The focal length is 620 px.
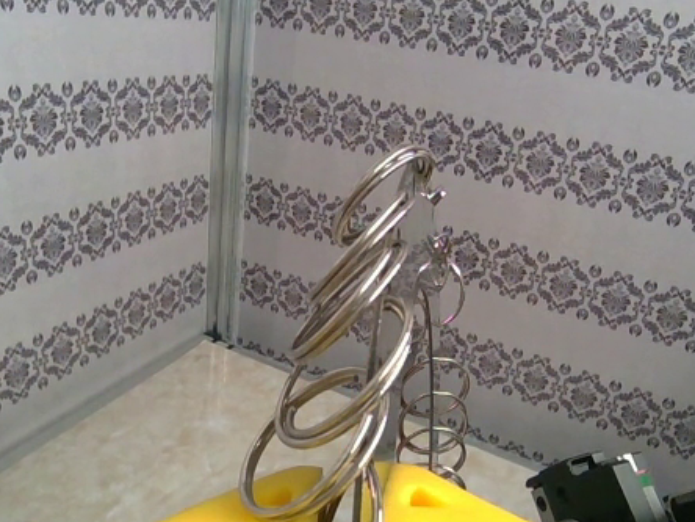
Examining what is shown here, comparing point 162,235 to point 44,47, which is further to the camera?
point 162,235

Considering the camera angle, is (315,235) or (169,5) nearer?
(169,5)

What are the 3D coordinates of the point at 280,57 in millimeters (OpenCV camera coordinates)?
(-86, -263, 802)

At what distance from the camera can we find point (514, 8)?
659 mm

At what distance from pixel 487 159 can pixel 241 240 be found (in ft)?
1.276

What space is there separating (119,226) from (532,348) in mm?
529

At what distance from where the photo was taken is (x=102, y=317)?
75.8 centimetres

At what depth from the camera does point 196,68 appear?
78.8 centimetres

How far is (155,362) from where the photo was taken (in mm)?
840

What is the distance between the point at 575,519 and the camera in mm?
211

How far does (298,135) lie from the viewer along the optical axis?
2.710 ft

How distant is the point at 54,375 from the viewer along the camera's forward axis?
27.88 inches

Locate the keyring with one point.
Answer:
[379, 284]

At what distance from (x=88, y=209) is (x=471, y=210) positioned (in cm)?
44.7

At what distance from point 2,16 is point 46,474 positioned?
445mm

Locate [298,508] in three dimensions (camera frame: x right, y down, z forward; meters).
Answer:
(-0.006, 0.029, 0.071)

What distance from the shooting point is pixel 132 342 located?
81.8cm
